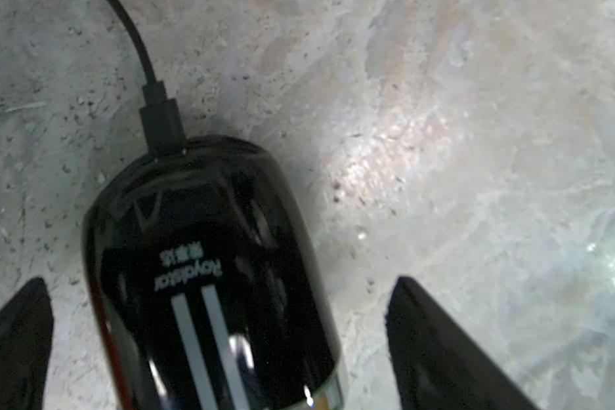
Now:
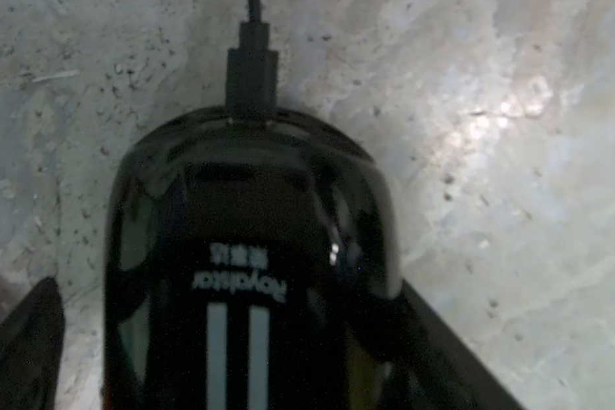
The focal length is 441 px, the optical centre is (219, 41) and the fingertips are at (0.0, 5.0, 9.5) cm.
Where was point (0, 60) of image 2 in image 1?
out of view
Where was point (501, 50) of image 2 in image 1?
[370, 88]
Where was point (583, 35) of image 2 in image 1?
[425, 78]
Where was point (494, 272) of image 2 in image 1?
[370, 257]
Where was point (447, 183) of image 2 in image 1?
[336, 188]
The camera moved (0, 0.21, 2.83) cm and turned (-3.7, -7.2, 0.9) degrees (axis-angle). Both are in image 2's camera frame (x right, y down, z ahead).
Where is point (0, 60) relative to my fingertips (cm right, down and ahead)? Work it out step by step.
In image 1: out of view, so can't triangulate
Estimated depth ≈ 10.8 cm
Right of the camera = (x - centre x) · depth / focal length = (0 - 219) · 10.8 / 441 = -5.4 cm
Down from the camera = (y - centre y) · depth / focal length = (60 - 41) · 10.8 / 441 = 0.5 cm
Offset = (right, down, depth) - fingertips = (-5.4, 0.5, 10.8) - (0.0, 5.0, 9.5) = (-5.4, -4.5, 1.3) cm
Between the fingers? no
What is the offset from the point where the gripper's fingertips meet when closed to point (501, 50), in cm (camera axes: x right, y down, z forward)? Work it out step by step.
In image 1: (370, 88)
Lens distortion: small
Corrected for the turn = (370, 88) rotated by (3.7, 7.2, -0.9) degrees = (435, 58)
Disparity in x = 435 - 501 = -66 px
Pixels from centre = 435 - 219 = 216 px
Depth = (focal length · move right - pixels from centre · move ahead) / disparity = (441 · 0 - 216 · 2.83) / (-66) = (0 - 611.28) / (-66) = -611.28 / (-66) = 9.3 cm
Right of the camera = (x - centre x) · depth / focal length = (501 - 219) · 9.3 / 441 = 5.9 cm
Down from the camera = (y - centre y) · depth / focal length = (50 - 41) · 9.3 / 441 = 0.2 cm
Offset = (right, down, depth) - fingertips = (5.9, 0.2, 9.3) - (0.0, 5.0, 9.5) = (5.9, -4.8, -0.2) cm
Between the fingers? no
